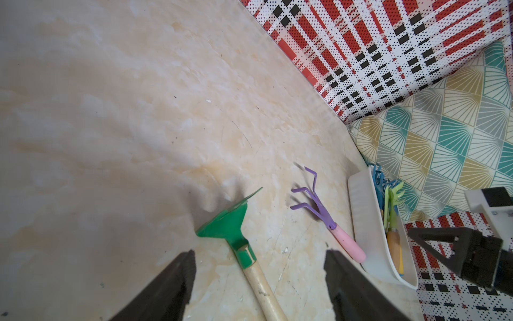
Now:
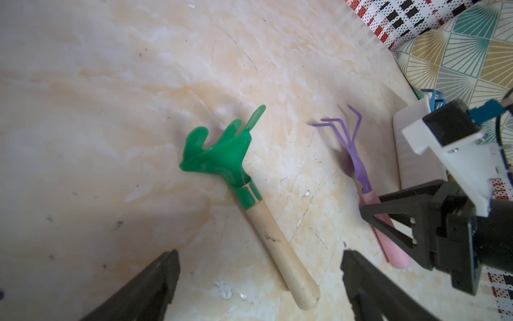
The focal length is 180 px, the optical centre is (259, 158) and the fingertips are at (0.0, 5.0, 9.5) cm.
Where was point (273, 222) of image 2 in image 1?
[264, 279]
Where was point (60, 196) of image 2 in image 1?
[111, 263]
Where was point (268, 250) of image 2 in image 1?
[259, 303]
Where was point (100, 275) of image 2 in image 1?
out of view
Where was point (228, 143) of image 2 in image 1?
[231, 213]
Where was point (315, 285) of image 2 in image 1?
out of view
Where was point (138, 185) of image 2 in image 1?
[166, 251]
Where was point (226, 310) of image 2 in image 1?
out of view
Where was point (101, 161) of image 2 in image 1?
[141, 232]
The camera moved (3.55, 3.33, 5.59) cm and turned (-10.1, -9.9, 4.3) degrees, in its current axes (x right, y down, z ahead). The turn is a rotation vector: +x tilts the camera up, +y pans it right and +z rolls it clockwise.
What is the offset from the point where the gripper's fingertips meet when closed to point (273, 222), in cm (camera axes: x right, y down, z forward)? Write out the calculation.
Match in image 1: (264, 279)
Lens distortion: small
Corrected for the turn = (264, 279) rotated by (10.1, 9.9, -4.3) degrees = (301, 238)
Shift in x = 301 - 273 = 28 px
Pixels from centre = 301 - 259 = 42 px
Depth = (focal length · move right - pixels from centre · move ahead) / shift = (180 · 3.55 - 42 · 5.59) / 28 = (639 - 234.78) / 28 = 404.22 / 28 = 14.4 cm
Right of the camera ≈ 1.2 cm
Down from the camera ≈ 4.8 cm
From the fingertips = (right, down, depth) - fingertips = (1.2, 4.8, 14.4) - (0.0, 5.0, 9.5) = (1.2, -0.2, 4.9) cm
Would the fingertips close on that exact spot? no
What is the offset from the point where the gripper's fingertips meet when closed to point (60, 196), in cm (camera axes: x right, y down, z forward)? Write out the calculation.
Match in image 1: (111, 263)
Lens distortion: small
Corrected for the turn = (111, 263) rotated by (10.1, 9.9, -4.3) degrees = (171, 223)
Shift in x = 171 - 60 = 111 px
Pixels from centre = 171 - 259 = -88 px
Depth = (focal length · move right - pixels from centre · move ahead) / shift = (180 · 3.55 - (-88) · 5.59) / 111 = (639 - (-491.92)) / 111 = 1130.92 / 111 = 10.2 cm
Right of the camera ≈ -11.3 cm
Down from the camera ≈ 2.0 cm
From the fingertips = (right, down, depth) - fingertips = (-11.3, 2.0, 10.2) - (0.0, 5.0, 9.5) = (-11.3, -3.0, 0.7) cm
Would the fingertips close on that exact spot? no
